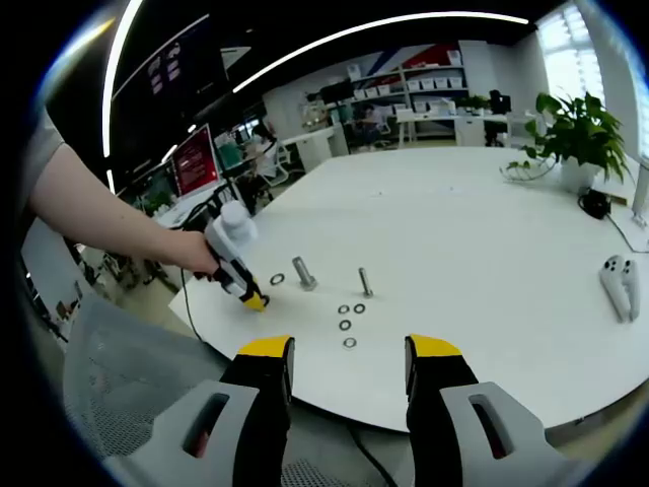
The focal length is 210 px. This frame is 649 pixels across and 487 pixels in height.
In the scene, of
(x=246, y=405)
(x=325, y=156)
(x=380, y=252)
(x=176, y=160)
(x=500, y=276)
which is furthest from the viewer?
(x=325, y=156)

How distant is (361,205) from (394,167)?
12.97 inches

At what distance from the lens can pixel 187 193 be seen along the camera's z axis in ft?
2.52

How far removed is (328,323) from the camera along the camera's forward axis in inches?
12.54

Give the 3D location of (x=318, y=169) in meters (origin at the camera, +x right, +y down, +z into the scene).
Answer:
(-0.118, -0.398, 1.106)

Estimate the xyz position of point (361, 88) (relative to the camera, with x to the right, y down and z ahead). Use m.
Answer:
(0.493, -3.736, 4.177)

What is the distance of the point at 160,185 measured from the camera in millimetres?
2800

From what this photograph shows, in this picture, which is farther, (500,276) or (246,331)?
(246,331)

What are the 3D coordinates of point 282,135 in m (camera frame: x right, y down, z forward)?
(-1.571, -2.912, 5.094)

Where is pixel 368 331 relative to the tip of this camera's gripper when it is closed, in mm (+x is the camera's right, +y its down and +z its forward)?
(28, 69, 160)

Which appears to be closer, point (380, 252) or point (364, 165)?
point (380, 252)

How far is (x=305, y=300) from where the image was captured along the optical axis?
0.37 meters

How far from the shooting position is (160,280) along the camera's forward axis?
7.218 ft

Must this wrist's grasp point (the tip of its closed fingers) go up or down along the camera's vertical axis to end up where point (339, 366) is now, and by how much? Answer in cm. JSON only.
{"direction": "down", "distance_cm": 10.8}

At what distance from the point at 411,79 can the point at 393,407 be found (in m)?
5.29

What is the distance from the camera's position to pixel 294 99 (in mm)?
4542

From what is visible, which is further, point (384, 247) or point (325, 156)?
point (325, 156)

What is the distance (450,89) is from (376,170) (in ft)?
14.56

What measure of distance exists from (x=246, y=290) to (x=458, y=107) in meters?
3.38

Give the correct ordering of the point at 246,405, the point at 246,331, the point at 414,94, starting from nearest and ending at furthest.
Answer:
the point at 246,405
the point at 246,331
the point at 414,94

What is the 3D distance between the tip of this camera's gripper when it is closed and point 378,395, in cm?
15.1

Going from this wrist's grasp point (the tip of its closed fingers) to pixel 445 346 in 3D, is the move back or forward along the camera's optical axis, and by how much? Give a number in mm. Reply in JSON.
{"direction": "back", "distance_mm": 42}

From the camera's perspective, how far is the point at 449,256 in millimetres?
359

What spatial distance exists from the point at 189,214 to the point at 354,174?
663 mm

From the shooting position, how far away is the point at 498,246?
33.6 cm

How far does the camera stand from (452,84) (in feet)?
10.37

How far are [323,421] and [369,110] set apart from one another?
16.858ft
